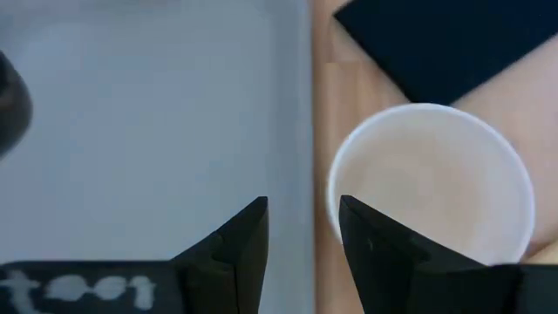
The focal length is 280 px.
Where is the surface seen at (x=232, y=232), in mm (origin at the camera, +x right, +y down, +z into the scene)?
(-13, 19, 74)

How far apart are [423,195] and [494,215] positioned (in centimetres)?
6.3

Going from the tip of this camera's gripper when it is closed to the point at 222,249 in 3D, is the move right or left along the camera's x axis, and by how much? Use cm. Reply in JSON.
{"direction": "left", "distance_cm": 2.4}

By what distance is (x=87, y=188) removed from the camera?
0.237 meters

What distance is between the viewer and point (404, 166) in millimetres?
192

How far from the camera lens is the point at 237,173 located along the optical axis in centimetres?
22.1

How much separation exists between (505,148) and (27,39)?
0.397 m

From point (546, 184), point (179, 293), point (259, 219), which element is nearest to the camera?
point (179, 293)

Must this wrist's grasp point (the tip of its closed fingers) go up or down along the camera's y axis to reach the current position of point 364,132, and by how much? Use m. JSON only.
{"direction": "up", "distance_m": 0.032}

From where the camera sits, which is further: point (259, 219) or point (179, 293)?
point (259, 219)

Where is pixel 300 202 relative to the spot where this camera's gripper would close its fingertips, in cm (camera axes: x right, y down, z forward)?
(0.4, 1.1, 9.1)

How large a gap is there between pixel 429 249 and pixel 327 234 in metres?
0.143

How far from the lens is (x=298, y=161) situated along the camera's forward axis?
0.213 metres

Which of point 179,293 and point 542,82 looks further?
point 542,82

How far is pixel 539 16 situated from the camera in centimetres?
20.6

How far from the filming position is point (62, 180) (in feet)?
0.794

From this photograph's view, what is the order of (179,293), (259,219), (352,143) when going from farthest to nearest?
(352,143) > (259,219) > (179,293)

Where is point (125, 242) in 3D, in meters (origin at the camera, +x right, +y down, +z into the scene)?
(-0.124, 0.066, 0.223)

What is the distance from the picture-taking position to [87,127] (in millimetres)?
249

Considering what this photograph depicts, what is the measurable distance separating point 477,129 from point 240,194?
0.512 feet

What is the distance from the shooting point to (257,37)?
240mm

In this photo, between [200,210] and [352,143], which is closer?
[352,143]

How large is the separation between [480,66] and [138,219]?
28.7cm

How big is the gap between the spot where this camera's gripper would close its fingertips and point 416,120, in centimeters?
7.1

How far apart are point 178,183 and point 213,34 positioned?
0.437 feet

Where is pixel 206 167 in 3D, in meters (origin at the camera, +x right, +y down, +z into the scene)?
(-0.060, 0.006, 0.226)

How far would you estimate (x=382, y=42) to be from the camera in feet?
0.720
